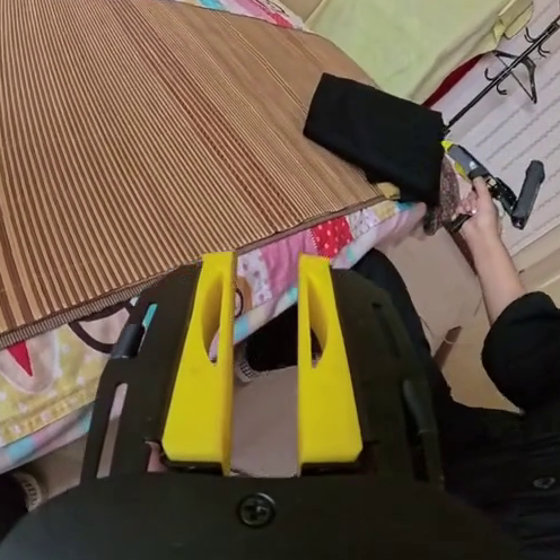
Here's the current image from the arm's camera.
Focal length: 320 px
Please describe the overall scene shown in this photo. A brown striped mat lies over a colourful patterned sheet, with a black cloth resting near its edge. A gripper with two yellow jaws is in the foreground, and a person in dark clothing reaches in from the right while holding a device.
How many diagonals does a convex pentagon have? A convex pentagon has five diagonals.
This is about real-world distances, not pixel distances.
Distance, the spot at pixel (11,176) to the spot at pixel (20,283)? 0.137 m
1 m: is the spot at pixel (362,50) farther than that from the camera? yes
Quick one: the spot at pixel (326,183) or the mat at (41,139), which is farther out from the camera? the spot at pixel (326,183)
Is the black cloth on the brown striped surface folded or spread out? The black cloth is folded.
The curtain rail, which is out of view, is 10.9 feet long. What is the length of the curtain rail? The curtain rail is 10.9 feet long.
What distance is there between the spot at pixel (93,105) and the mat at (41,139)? 0.107 m
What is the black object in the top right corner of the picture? A black pole with hooks
